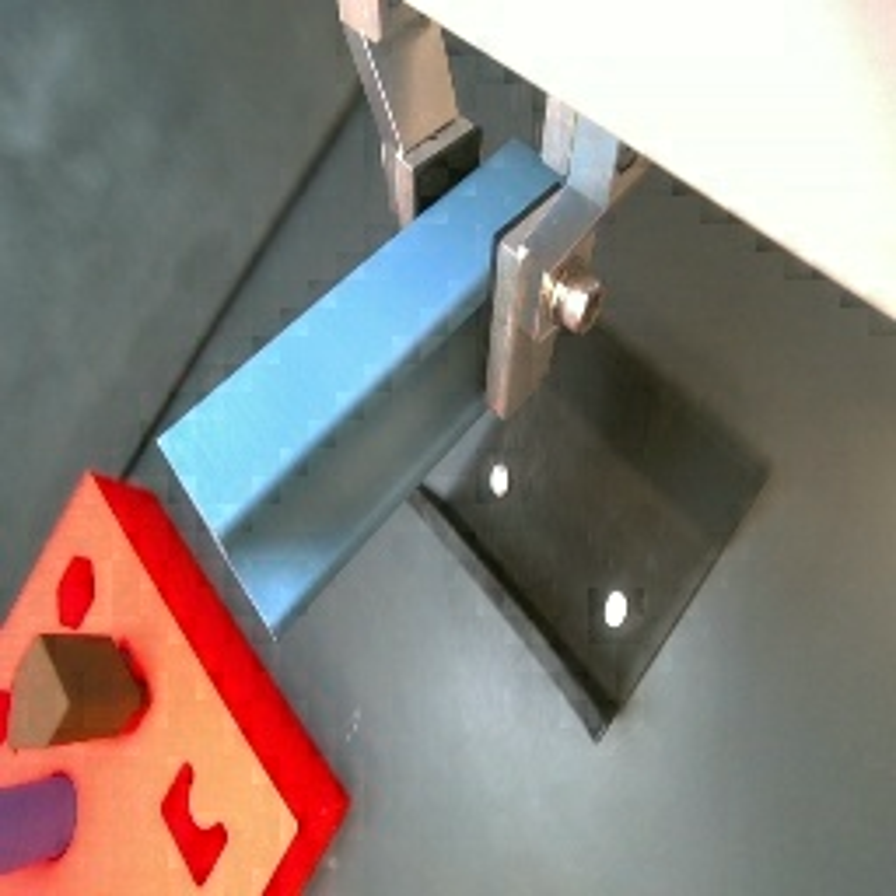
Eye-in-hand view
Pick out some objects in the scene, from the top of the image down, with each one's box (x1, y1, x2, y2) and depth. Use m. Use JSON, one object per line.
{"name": "red shape sorter board", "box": [0, 472, 346, 896], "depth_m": 0.274}
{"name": "brown pentagonal block", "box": [7, 634, 147, 749], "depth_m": 0.263}
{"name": "purple block", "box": [0, 774, 77, 875], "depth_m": 0.288}

